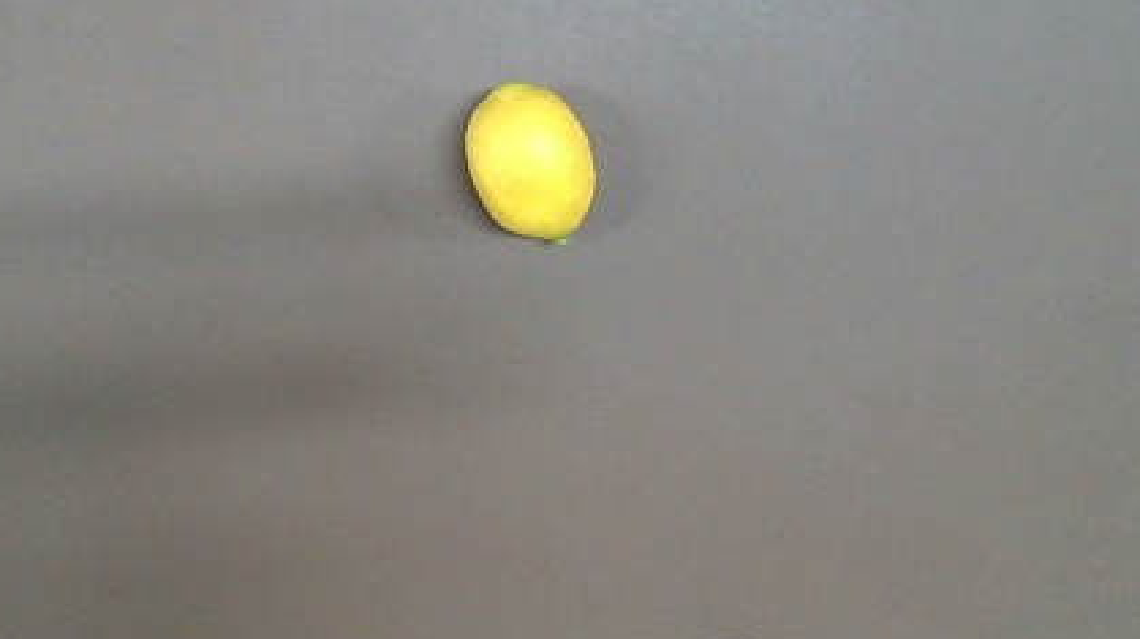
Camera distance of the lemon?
0.527m

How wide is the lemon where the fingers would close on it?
0.065m

